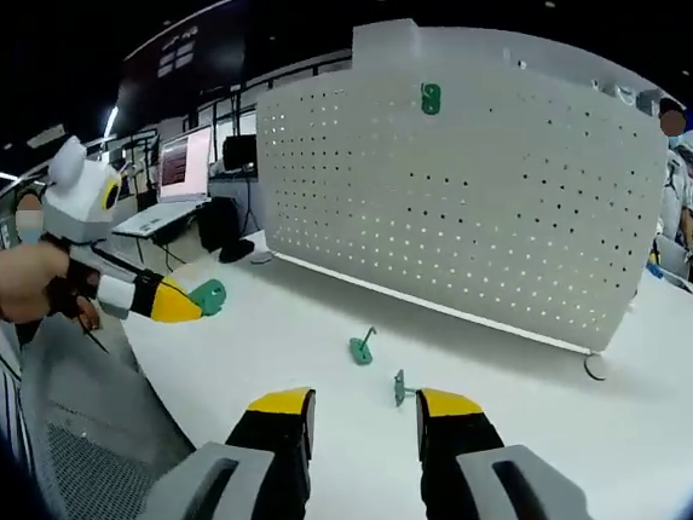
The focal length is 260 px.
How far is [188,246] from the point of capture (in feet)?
8.451

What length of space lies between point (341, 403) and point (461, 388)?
0.460ft

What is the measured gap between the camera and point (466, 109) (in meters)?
0.256

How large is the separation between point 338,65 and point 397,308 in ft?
13.062

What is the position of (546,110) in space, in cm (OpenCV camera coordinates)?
(23.2, -18.4, 19.5)

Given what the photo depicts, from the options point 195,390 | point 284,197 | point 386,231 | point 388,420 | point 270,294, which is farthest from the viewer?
point 284,197

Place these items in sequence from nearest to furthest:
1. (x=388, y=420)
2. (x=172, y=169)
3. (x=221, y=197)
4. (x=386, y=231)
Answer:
(x=388, y=420), (x=386, y=231), (x=172, y=169), (x=221, y=197)

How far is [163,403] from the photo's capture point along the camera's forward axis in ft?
0.721

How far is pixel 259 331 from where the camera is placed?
0.354m

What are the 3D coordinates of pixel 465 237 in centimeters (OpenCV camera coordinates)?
(16.2, -3.2, 32.5)

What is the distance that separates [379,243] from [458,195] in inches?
6.02

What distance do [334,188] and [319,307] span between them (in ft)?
0.657

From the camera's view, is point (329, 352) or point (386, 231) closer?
point (329, 352)

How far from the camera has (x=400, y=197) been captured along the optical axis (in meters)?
0.359

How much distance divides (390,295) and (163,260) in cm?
232.0

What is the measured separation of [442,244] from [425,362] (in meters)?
0.166

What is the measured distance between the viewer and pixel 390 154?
1.122ft

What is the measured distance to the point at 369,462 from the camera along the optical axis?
0.594 feet

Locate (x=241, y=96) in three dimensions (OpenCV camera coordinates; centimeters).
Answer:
(-221.4, -338.4, 415.7)

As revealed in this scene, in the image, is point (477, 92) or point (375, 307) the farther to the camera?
point (375, 307)

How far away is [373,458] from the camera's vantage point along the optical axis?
0.184 meters

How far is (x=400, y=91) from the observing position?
0.958ft

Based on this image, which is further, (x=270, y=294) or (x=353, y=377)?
(x=270, y=294)
